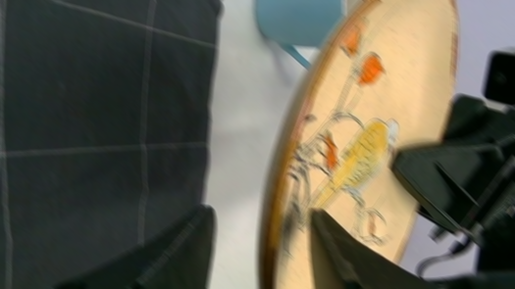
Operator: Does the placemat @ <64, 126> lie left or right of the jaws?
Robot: Left
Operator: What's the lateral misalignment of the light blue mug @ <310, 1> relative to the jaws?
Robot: Right 3.6 cm
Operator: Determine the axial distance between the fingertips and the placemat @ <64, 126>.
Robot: 8.9 cm
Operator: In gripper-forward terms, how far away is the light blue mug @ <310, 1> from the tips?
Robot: 26.8 cm
